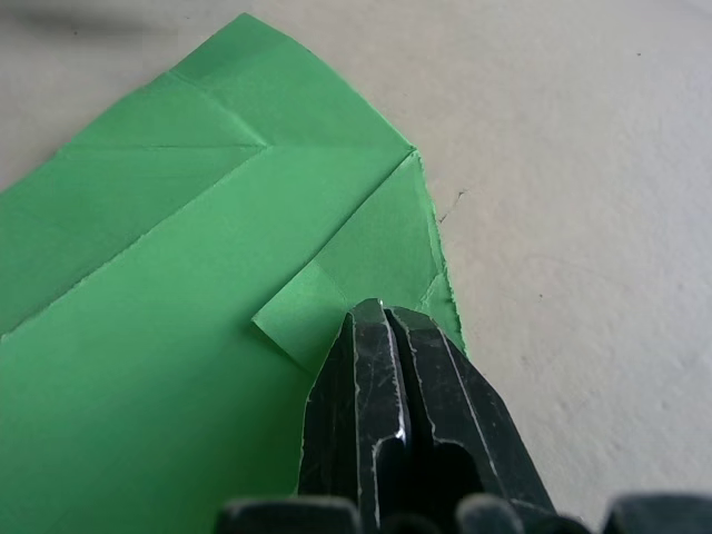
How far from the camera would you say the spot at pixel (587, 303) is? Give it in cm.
11.1 centimetres
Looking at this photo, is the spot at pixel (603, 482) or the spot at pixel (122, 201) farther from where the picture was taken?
the spot at pixel (122, 201)
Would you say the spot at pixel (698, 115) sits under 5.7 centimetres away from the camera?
no
